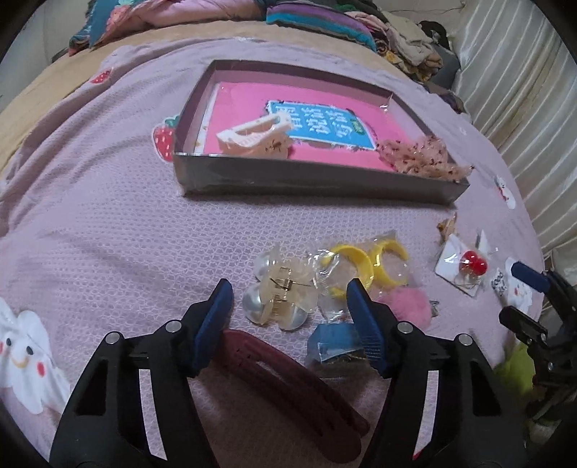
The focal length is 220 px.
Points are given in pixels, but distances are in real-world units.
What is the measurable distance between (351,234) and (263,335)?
9.7cm

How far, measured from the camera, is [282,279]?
0.376 feet

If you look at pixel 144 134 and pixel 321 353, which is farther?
pixel 144 134

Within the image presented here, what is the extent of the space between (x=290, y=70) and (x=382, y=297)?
0.319 meters

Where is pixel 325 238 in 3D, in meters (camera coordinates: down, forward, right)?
(0.006, 0.157, 0.026)

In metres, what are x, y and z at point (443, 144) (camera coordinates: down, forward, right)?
(-0.101, 0.202, 0.185)

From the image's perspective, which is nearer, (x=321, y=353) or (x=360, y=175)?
(x=321, y=353)

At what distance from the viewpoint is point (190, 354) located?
0.064m

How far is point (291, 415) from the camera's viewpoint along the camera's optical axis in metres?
0.093

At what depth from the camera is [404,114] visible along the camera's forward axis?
293 mm

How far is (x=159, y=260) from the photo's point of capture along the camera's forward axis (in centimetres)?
12.2

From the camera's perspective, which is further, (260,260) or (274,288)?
(260,260)

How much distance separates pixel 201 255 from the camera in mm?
132

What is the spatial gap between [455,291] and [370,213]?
0.377ft

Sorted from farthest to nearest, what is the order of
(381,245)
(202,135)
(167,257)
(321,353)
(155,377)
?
1. (202,135)
2. (381,245)
3. (167,257)
4. (321,353)
5. (155,377)

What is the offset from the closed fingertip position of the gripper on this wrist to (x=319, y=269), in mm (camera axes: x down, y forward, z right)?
(-9, 10, 21)

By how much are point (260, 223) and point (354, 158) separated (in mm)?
130

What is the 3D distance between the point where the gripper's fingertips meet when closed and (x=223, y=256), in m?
0.044

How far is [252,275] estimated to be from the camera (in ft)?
0.437

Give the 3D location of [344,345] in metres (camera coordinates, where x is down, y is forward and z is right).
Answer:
(0.059, 0.100, 0.029)

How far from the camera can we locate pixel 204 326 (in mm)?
77

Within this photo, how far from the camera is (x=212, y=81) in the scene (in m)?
0.239

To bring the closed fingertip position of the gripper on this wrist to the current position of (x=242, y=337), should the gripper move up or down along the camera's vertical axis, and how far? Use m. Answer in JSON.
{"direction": "down", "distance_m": 0.020}

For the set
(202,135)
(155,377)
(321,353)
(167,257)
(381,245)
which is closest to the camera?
(155,377)

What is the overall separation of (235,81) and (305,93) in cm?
10.5

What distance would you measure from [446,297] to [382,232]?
8.8cm

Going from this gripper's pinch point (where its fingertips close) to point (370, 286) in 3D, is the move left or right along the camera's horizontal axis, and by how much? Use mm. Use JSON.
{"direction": "right", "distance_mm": 55}
